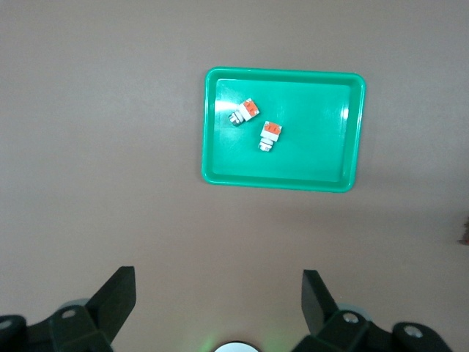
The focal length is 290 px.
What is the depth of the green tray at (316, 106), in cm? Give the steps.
Actual size: about 33.6 cm
Opposite edges: (204, 125), (359, 133)
Size in the image = sqrt((359 - 204)^2 + (133 - 125)^2) = 155 px
Depth = focal length * actual size / size in the image = 290 * 33.6 / 155 = 62.9 cm
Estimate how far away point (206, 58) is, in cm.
61.9
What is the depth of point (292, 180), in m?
0.650
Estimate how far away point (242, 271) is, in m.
0.699
